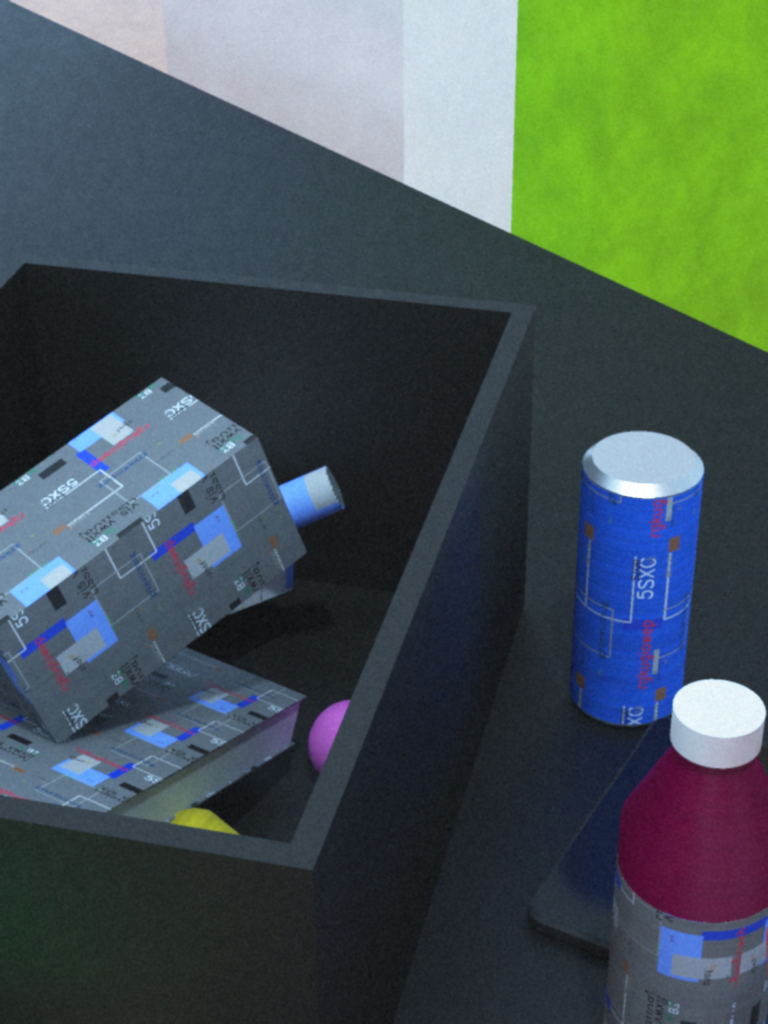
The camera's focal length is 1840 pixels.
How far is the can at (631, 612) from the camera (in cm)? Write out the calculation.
Actual size ≈ 13.9 cm
Edge pixels: (623, 726), (645, 432)
Apparent size = sqrt((645 - 623)^2 + (726 - 432)^2) = 295 px
Depth = focal length * actual size / apparent size = 1840 * 13.9 / 295 = 86.7 cm
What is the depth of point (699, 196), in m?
1.98
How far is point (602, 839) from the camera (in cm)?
78.7
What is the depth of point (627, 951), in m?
0.65
